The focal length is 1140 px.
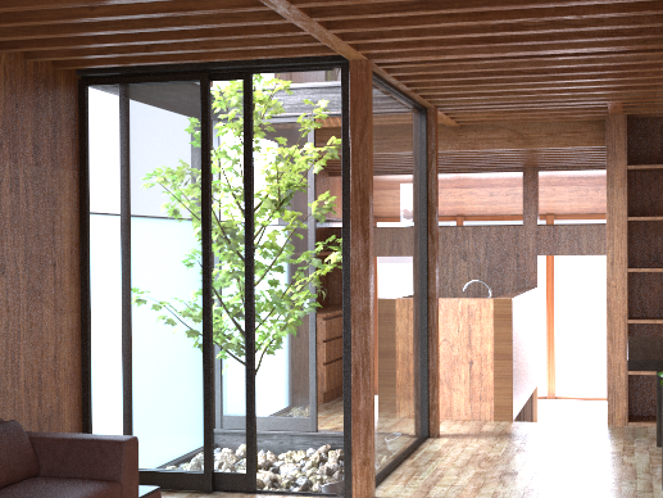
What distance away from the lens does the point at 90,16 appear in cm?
479

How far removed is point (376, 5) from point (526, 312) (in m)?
5.46

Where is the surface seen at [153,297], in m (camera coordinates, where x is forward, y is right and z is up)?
(6.23, -0.98, -0.26)

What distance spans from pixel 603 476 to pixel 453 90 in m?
2.51

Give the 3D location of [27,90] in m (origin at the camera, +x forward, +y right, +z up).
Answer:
(5.80, -1.55, 0.81)

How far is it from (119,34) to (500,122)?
13.8 feet

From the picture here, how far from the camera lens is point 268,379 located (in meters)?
8.25

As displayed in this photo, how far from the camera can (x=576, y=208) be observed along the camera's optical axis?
1099cm

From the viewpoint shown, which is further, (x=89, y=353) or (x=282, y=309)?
(x=282, y=309)

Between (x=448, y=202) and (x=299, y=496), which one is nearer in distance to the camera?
(x=299, y=496)

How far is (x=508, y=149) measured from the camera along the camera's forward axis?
29.8 ft

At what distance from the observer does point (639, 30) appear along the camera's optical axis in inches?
209

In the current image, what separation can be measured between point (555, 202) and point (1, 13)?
7143 millimetres

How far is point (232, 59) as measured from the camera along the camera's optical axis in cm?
586

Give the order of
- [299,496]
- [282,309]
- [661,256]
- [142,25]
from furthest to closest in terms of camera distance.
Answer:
1. [661,256]
2. [282,309]
3. [299,496]
4. [142,25]

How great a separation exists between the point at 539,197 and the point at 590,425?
3232mm

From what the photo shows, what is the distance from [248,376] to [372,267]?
35.7 inches

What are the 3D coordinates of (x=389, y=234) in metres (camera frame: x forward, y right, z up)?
(6.78, 0.34, 0.09)

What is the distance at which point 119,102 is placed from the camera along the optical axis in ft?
20.6

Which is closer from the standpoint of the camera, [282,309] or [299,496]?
[299,496]

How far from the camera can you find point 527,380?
32.4ft

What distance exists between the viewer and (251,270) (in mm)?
6121

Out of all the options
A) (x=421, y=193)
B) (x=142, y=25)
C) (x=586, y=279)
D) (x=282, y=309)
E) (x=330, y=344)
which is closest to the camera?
(x=142, y=25)
